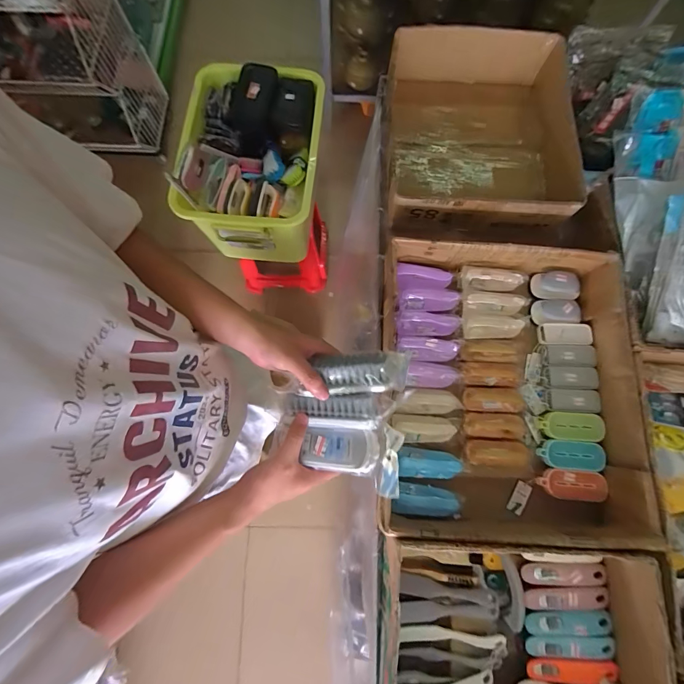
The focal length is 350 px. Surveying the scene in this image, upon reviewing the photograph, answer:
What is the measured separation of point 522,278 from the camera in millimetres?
793

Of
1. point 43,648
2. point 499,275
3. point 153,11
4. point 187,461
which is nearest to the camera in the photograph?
point 43,648

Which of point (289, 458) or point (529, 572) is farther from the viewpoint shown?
point (529, 572)

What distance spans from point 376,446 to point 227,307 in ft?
0.862

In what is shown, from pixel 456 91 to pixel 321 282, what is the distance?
2.912ft

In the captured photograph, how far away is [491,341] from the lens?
79.7 cm

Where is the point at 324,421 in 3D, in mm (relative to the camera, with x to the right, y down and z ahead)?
(-22, 100, 444)

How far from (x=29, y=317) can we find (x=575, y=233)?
1.005 metres

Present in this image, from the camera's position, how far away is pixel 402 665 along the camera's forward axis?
0.633m

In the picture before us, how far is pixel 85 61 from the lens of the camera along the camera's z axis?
1316mm

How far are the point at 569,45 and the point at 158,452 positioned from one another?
125.3 cm

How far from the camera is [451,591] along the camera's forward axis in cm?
66.4

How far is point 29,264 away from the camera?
0.762 ft

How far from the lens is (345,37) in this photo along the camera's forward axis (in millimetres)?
1726

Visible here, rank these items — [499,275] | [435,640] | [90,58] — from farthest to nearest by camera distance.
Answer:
[90,58] > [499,275] > [435,640]

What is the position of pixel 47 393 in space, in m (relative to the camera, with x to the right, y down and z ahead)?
(-0.195, 0.034, 0.231)

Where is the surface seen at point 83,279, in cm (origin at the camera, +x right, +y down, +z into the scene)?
(-20.0, -4.8, 27.0)

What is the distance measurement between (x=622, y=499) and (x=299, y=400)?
69.5 centimetres

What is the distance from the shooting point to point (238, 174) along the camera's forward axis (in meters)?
0.989

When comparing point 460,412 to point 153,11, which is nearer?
point 460,412

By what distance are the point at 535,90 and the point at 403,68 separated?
36.3 centimetres

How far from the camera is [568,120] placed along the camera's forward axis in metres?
0.881

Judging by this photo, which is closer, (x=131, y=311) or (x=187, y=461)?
(x=131, y=311)
